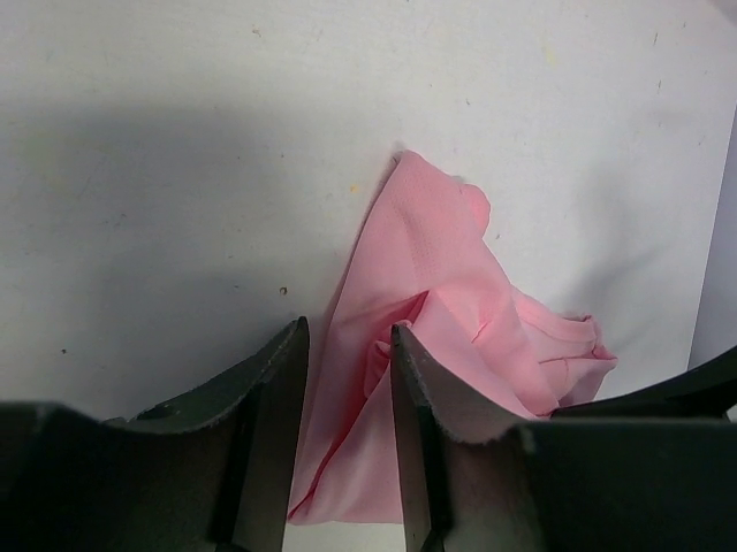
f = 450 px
Measured from the camera, the farther of the pink cloth @ (449, 265) and the spot at pixel (304, 144) is the pink cloth @ (449, 265).
The distance from the camera to the spot at pixel (40, 286) is 0.102 m.
Between the pink cloth @ (449, 265) and the spot at pixel (607, 148), the distance is 0.177 m.
In the comparison between the spot at pixel (206, 220) and the spot at pixel (660, 384), the closer to the camera is the spot at pixel (206, 220).
The spot at pixel (607, 148) sits 0.293 m from the camera.
